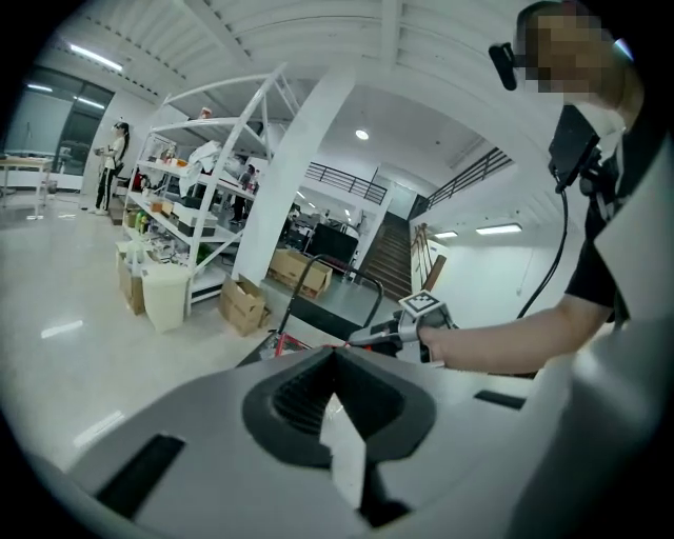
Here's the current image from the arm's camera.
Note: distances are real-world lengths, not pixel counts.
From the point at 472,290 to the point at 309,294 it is 385 cm.
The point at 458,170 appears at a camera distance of 468 cm.
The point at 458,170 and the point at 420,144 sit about 179 cm from each other.
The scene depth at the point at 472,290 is 309 cm.
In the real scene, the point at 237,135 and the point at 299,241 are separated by 278 cm, point to point.
